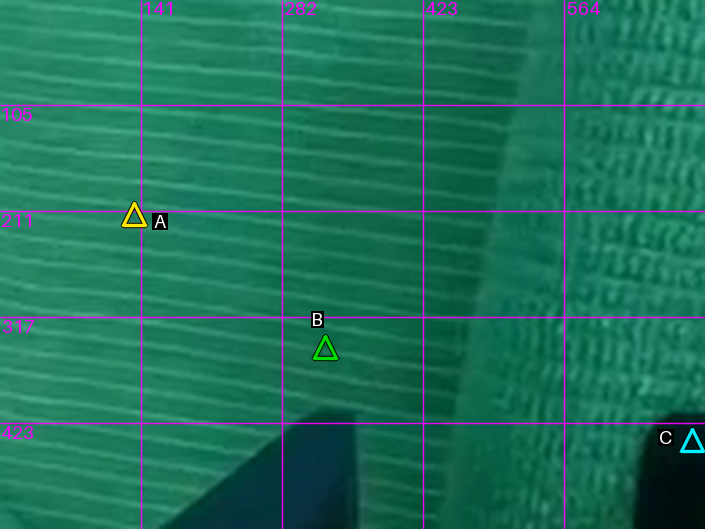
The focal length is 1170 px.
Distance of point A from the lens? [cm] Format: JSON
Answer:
{"estimate_cm": 13.8}
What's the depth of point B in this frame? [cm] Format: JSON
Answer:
{"estimate_cm": 13.2}
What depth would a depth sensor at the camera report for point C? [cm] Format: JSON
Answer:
{"estimate_cm": 10.0}
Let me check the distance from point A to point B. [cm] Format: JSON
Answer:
{"estimate_cm": 2.8}
